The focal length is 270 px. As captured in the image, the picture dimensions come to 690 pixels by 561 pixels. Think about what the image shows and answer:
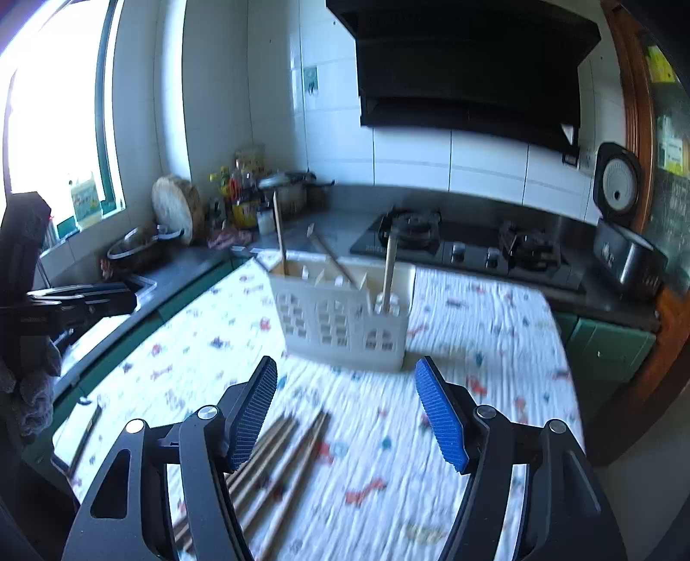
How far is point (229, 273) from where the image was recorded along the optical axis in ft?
3.010

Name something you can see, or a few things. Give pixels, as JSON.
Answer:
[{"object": "window", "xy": [57, 130]}, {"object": "range hood", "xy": [465, 65]}]

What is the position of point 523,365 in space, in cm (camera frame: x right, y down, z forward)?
(29.4, 11.7, 35.1)

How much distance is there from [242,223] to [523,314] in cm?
98.8

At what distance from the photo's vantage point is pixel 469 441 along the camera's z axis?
0.065m

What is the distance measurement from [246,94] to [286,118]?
0.958 feet

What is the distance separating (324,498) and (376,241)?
2.370 ft

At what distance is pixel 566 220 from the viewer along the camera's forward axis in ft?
2.602

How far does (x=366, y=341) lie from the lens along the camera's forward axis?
347 mm

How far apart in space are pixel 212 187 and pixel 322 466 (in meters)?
1.169

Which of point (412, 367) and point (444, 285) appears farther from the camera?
point (444, 285)

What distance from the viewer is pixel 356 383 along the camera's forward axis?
1.180 feet

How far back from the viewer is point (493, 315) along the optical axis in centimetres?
46.8

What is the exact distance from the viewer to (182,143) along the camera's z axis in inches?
32.86

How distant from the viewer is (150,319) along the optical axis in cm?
62.3

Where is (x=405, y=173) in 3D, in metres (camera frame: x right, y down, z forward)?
(0.259, -0.511, 1.023)

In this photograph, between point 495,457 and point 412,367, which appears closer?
point 495,457

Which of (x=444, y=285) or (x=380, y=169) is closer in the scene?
(x=444, y=285)
